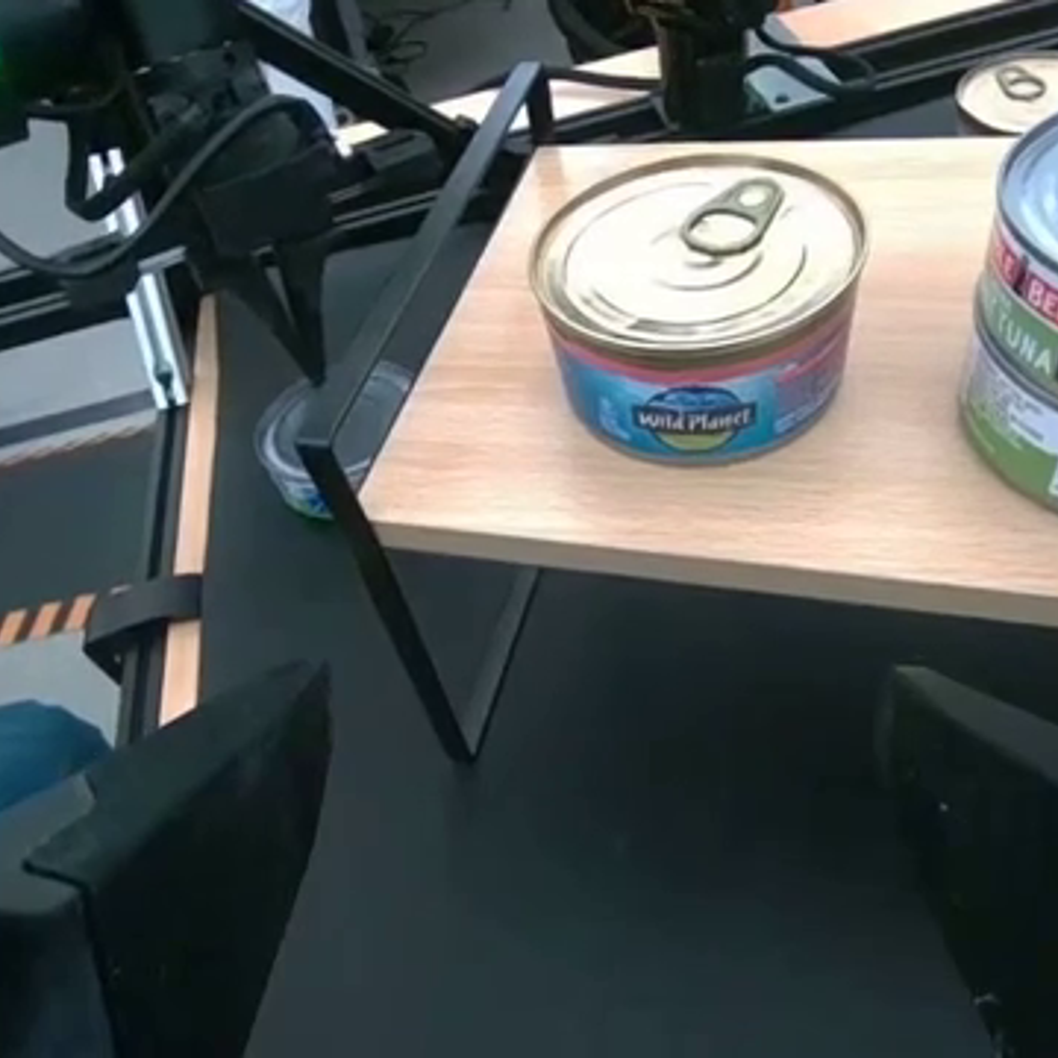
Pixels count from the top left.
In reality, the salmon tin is 0.08 m wide.
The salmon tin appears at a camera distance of 0.23 m.
